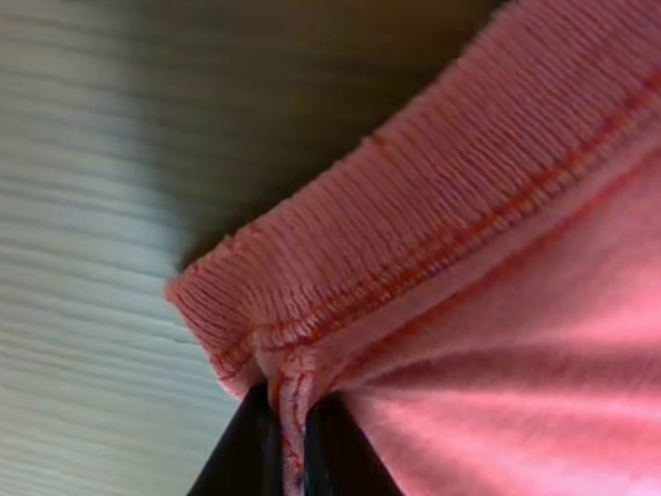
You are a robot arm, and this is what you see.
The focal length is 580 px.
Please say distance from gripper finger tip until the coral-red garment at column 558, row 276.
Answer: About 4.8 cm.
